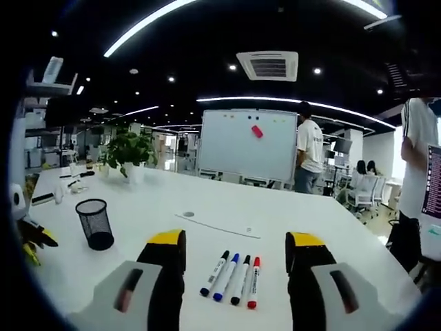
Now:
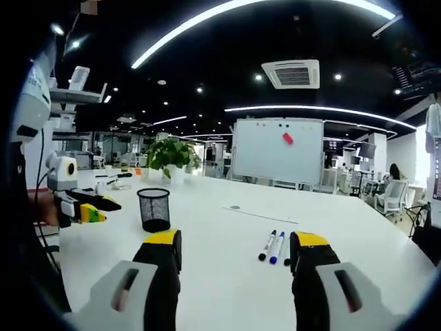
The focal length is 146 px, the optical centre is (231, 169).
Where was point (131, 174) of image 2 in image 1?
[93, 173]
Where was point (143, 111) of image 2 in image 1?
[115, 101]
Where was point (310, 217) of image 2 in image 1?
[276, 227]
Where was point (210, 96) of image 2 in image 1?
[182, 86]
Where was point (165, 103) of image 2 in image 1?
[137, 92]
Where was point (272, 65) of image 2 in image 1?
[248, 55]
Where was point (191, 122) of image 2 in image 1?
[163, 112]
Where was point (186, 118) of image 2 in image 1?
[158, 109]
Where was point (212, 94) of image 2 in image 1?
[184, 84]
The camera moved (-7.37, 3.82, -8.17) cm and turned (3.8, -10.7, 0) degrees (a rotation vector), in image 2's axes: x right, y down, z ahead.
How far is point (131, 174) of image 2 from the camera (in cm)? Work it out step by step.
In image 1: (93, 173)
Lens distortion: too large to triangulate
Depth: about 102.4 cm
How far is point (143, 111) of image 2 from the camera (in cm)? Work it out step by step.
In image 1: (115, 101)
Lens distortion: too large to triangulate
Depth: about 437.3 cm
